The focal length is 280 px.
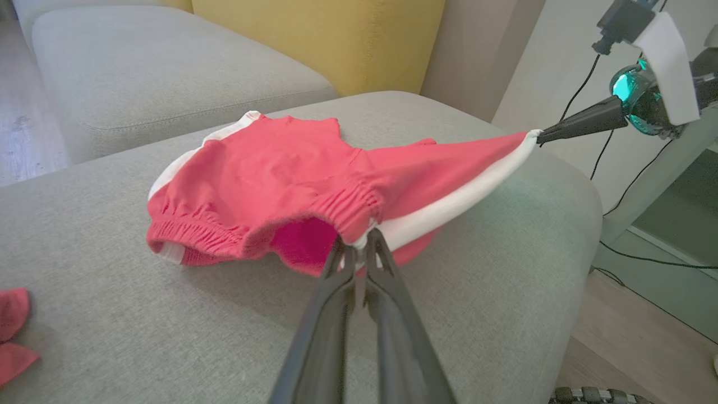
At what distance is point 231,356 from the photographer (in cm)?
16.9

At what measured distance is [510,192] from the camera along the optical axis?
0.372 meters

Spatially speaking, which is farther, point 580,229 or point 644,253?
point 644,253

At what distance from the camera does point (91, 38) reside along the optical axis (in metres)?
0.651

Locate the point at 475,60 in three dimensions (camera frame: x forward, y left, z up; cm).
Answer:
(79.4, -34.2, 45.3)

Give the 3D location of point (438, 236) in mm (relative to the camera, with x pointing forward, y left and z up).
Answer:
(278, -81, -22)

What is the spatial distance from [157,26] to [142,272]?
0.943 m

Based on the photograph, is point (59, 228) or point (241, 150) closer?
point (59, 228)

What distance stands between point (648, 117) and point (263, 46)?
0.910 meters

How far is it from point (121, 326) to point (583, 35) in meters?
1.211

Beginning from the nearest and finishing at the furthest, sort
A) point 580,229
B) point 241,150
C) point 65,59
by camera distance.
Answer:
point 241,150 → point 580,229 → point 65,59

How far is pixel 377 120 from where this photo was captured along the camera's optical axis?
0.462 metres

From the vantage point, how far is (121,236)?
0.215m

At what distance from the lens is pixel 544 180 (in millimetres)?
419

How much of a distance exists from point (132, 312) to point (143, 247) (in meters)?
0.057

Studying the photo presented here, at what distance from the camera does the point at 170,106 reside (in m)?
0.480

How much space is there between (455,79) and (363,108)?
507 mm

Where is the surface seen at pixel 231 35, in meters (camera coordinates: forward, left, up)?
(0.849, 0.402, 0.568)

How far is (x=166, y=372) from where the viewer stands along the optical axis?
0.512 ft

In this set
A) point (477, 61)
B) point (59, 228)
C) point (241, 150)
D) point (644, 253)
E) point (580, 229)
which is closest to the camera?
point (59, 228)

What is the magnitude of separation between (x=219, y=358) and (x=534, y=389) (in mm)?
230

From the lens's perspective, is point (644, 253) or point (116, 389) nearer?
point (116, 389)

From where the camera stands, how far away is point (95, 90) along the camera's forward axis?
1.553 feet
